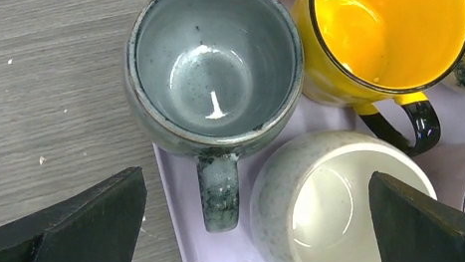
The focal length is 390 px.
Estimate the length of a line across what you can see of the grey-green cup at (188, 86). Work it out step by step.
Actual size ~ 7.6 cm
Edge pixels: (127, 56), (280, 131)
Size in pixels = sqrt((280 - 127)**2 + (131 - 56)**2) = 170 px
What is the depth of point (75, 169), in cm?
24.6
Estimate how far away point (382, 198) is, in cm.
13.3
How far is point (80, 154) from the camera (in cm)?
24.7
